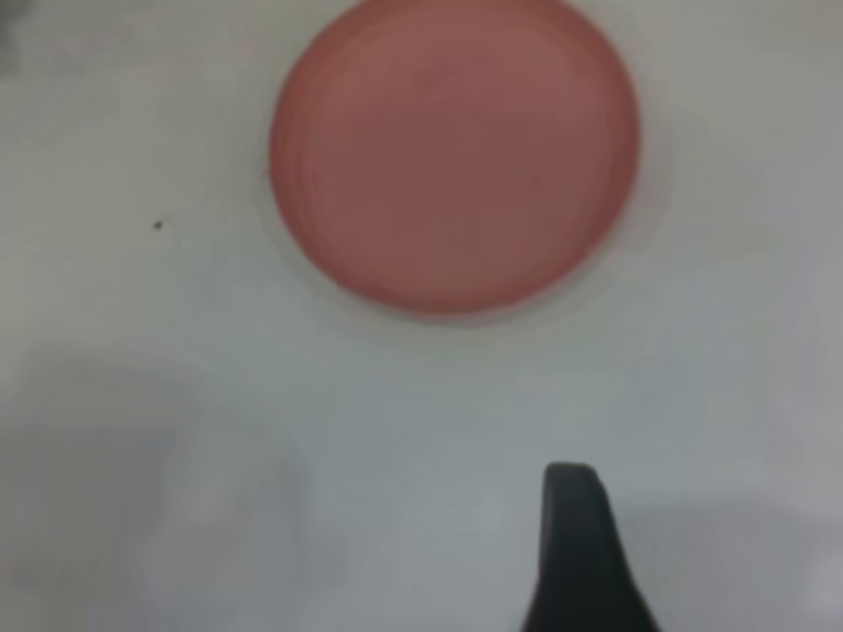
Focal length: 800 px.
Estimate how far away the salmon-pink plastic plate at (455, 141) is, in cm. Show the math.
Actual span ≈ 20.6 cm
Opposite edges: (271, 157), (636, 157)
Span in the image = 636 − 271 = 365 px
Depth = focal length × actual span / span in the image = 800 × 20.6 / 365 = 45.2 cm
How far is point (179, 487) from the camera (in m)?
0.433
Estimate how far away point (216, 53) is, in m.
0.509
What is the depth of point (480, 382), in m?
0.426
